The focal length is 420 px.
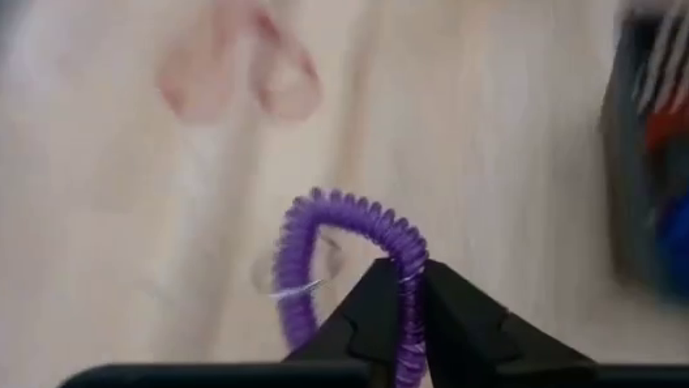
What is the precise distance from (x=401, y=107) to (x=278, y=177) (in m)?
0.065

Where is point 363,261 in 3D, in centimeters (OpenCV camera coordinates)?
(0.8, 2.8, 17.5)

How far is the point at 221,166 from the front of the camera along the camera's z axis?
20.1 centimetres

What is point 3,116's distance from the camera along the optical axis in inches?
9.13

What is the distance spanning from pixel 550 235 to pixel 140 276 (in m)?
0.177

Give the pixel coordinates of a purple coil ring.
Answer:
(336,260)

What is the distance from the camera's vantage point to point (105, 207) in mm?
204

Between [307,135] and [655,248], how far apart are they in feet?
0.478

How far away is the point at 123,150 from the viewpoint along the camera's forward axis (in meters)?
0.213

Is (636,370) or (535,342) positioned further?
(535,342)

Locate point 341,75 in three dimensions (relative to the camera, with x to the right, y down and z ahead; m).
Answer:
(-0.001, -0.058, 0.208)

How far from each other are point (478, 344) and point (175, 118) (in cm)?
19.4

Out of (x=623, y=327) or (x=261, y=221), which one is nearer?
(x=623, y=327)

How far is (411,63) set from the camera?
20.4 centimetres

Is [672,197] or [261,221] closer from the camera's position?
[672,197]

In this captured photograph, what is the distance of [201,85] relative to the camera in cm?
21.9

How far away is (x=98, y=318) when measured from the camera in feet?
0.612

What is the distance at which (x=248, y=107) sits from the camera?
0.688 ft
